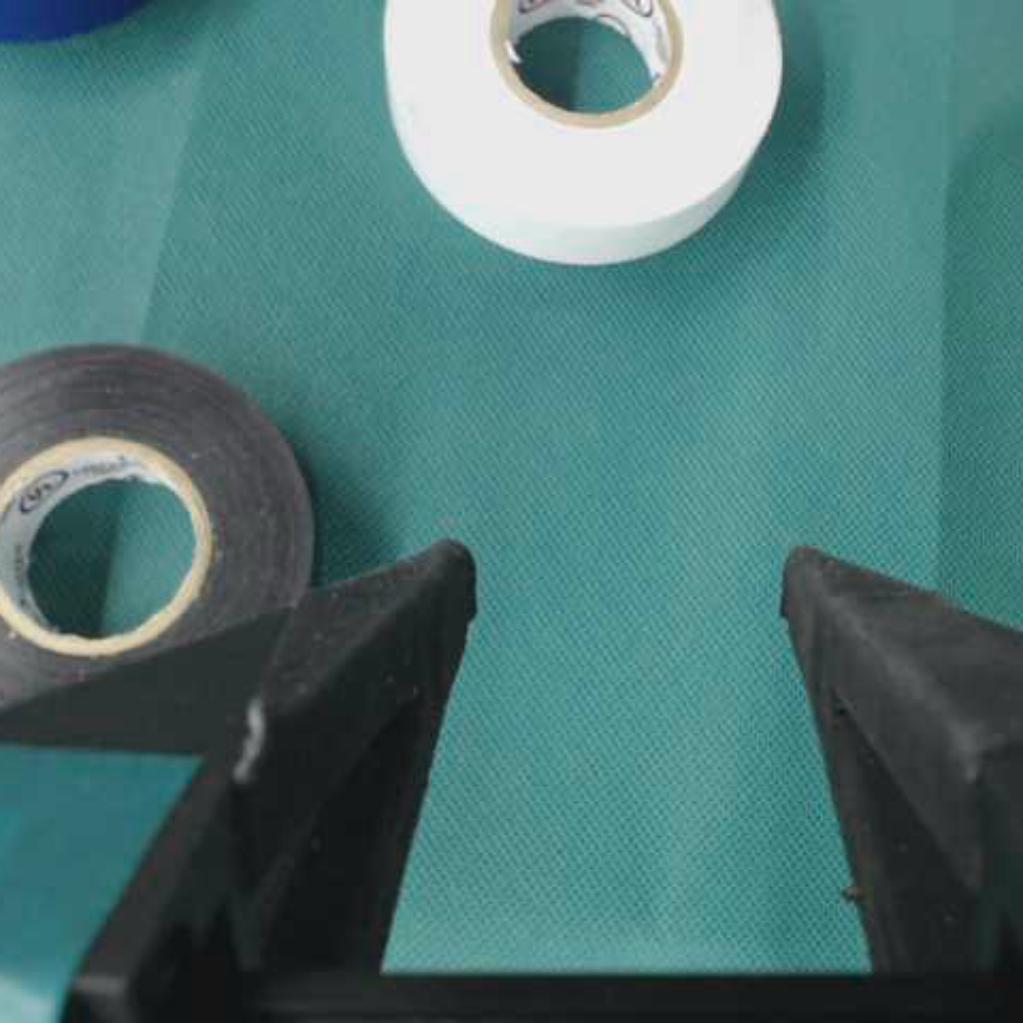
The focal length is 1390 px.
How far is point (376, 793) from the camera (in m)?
0.127
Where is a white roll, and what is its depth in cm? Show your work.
Position in the image: (563, 186)
Edges: (399, 132), (764, 132)
Span in the image = 764 - 399 = 365 px
Real span: about 6.8 cm
Depth = focal length * real span / span in the image = 1390 * 6.8 / 365 = 25.9 cm
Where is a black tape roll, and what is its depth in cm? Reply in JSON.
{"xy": [79, 416], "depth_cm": 23.2}
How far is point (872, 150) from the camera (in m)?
0.285
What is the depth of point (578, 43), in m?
0.280
